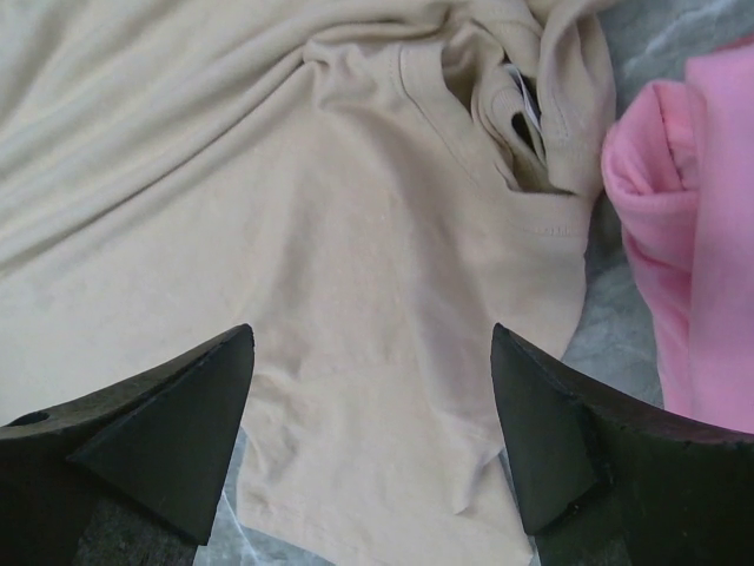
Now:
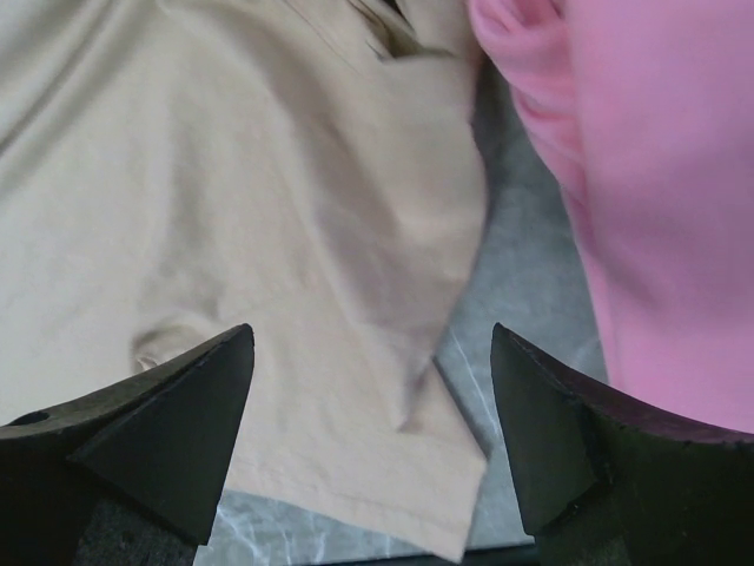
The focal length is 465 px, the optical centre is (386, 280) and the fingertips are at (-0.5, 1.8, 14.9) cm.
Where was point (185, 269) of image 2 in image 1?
[277, 327]
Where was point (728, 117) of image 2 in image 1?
out of view
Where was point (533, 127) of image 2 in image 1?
[639, 268]
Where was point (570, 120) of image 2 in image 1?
[679, 271]
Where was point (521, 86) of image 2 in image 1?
[637, 235]
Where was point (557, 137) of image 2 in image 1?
[664, 282]
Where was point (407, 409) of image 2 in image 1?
[469, 496]
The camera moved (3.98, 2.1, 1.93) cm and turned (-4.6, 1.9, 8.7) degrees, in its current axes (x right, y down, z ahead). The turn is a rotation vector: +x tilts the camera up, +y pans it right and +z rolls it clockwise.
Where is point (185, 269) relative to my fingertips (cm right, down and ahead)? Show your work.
Match in image 1: (277, 327)
Lens distortion: small
Corrected for the turn = (277, 327) rotated by (4.6, -1.9, -8.7) degrees = (267, 307)
Disparity in x = 267 − 185 = 82 px
Pixels from centre = 267 − 386 = -119 px
Depth = (focal length × move right − pixels from centre × move ahead) / disparity = (465 × 3.98 − (-119) × 1.93) / 82 = (1850.7 − (-229.67)) / 82 = 2080.37 / 82 = 25.4 cm
Right of the camera = (x − centre x) × depth / focal length = (185 − 386) × 25.4 / 465 = -11.0 cm
Down from the camera = (y − centre y) × depth / focal length = (269 − 280) × 25.4 / 465 = -0.6 cm
Offset = (right, down, depth) − fingertips = (-11.0, -0.6, 25.4) − (-0.5, 1.8, 14.9) = (-10.5, -2.4, 10.5) cm
Would closing now pinch that exact spot? no
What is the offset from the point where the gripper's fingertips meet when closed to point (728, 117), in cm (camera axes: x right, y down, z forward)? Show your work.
Match in image 1: out of view, so can't triangulate
Depth ≈ 13.1 cm
Right of the camera ≈ 9.8 cm
Down from the camera ≈ -4.7 cm
Offset = (right, down, depth) − fingertips = (9.8, -4.7, 13.1) − (-0.5, 1.8, 14.9) = (10.3, -6.5, -1.8) cm
Would closing now pinch that exact spot? no
